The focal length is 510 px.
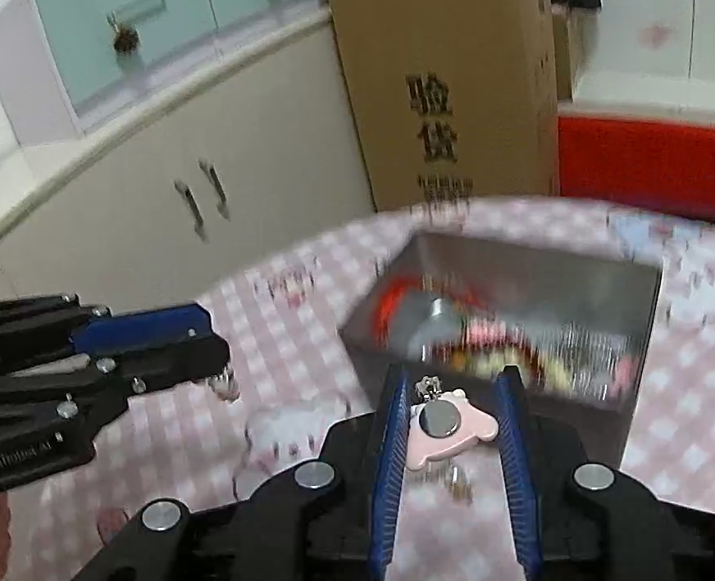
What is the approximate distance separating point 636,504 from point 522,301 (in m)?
0.238

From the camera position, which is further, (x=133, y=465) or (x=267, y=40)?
(x=267, y=40)

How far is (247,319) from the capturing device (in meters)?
0.377

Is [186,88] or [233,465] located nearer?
[233,465]

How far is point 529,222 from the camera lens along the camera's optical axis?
0.376 meters

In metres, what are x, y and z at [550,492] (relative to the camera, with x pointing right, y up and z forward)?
(0.028, -0.032, 0.070)

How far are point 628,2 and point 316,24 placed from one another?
98.0 cm

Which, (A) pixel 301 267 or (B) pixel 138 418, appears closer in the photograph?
(B) pixel 138 418

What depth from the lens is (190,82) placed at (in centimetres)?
81.8

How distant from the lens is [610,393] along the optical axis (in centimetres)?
24.2

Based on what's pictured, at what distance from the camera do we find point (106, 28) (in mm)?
719

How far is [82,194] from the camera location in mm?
679

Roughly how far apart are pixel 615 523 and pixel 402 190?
4.094 ft

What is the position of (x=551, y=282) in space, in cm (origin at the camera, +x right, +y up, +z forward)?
(10.7, 0.4, 26.8)

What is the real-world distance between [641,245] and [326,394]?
0.786ft

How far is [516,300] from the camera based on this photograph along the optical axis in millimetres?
291

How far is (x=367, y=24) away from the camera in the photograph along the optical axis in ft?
3.267
